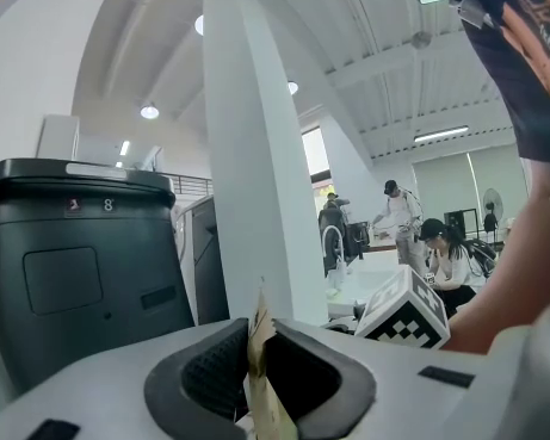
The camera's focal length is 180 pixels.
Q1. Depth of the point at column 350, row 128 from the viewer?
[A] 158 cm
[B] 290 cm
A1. [B]

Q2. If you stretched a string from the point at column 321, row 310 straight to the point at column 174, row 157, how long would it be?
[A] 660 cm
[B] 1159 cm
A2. [A]

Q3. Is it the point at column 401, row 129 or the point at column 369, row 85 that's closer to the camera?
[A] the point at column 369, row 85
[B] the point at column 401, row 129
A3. [A]

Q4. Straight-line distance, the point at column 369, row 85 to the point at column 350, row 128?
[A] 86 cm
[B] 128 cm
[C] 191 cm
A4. [A]

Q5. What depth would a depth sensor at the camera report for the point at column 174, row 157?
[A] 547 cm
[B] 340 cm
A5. [A]

